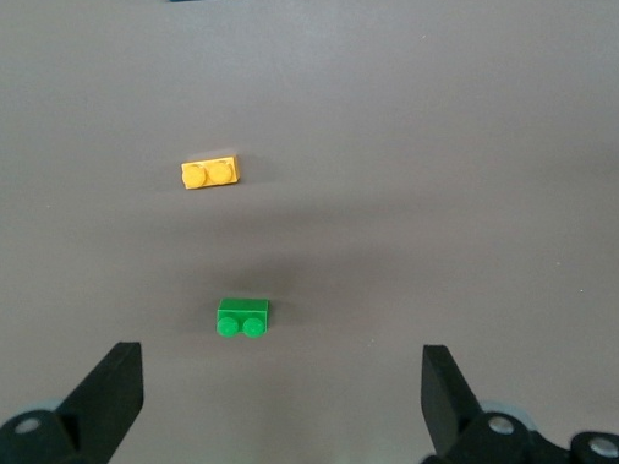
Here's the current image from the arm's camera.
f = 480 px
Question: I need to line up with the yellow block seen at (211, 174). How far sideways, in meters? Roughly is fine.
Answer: 0.11 meters left

